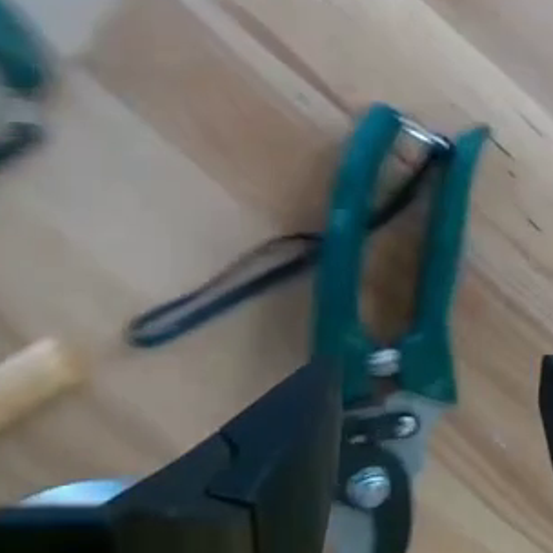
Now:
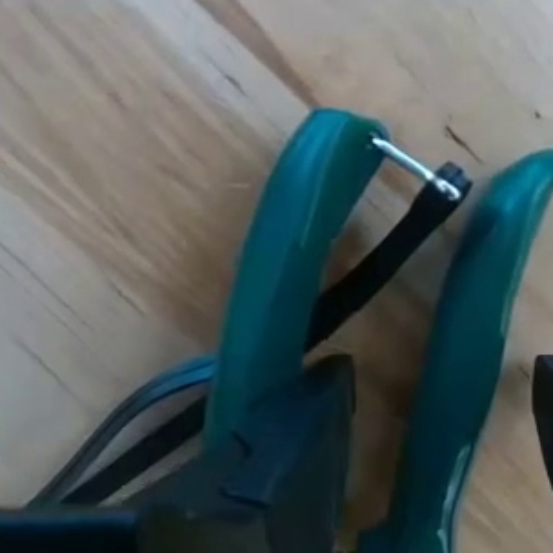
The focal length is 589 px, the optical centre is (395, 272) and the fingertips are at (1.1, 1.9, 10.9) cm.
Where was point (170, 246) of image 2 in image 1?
[271, 183]
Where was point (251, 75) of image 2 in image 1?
[309, 94]
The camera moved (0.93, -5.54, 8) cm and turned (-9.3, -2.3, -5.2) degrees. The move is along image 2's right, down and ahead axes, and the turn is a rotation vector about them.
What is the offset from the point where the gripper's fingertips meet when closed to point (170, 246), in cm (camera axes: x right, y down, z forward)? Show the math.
Match in image 1: (271, 183)
Lens distortion: small
Without the rotation = (271, 183) rotated by (9.3, 2.3, 5.2) degrees = (304, 73)
Parallax in y = 73 - 246 = -173 px
Pixels from centre = 73 - 272 = -199 px
Depth = (focal length × move down - pixels from centre × move ahead) / parallax = (589 × (-5.54) - (-199) × 8) / (-173) = (-3263.06 - (-1592)) / (-173) = -1671.06 / (-173) = 9.7 cm
Right of the camera = (x - centre x) × depth / focal length = (170 - 395) × 9.7 / 589 = -3.7 cm
Down from the camera = (y - centre y) × depth / focal length = (246 - 272) × 9.7 / 589 = -0.4 cm
From the fingertips = (right, down, depth) - fingertips = (-3.7, -0.4, 9.7) - (1.1, 1.9, 10.9) = (-4.8, -2.3, -1.2) cm
Between the fingers? no
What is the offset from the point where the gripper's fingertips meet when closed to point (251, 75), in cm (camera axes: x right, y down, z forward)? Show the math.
Match in image 1: (309, 94)
Lens distortion: small
Without the rotation = (309, 94) rotated by (9.3, 2.3, 5.2) degrees = (350, -22)
Parallax in x = 350 - 251 = 99 px
Pixels from centre = 350 - 395 = -45 px
Depth = (focal length × move right - pixels from centre × move ahead) / parallax = (589 × 0.93 - (-45) × 8) / 99 = (547.77 - (-360)) / 99 = 907.77 / 99 = 9.2 cm
Right of the camera = (x - centre x) × depth / focal length = (251 - 395) × 9.2 / 589 = -2.2 cm
Down from the camera = (y - centre y) × depth / focal length = (75 - 272) × 9.2 / 589 = -3.1 cm
From the fingertips = (right, down, depth) - fingertips = (-2.2, -3.1, 9.2) - (1.1, 1.9, 10.9) = (-3.3, -5.0, -1.7) cm
Between the fingers? no
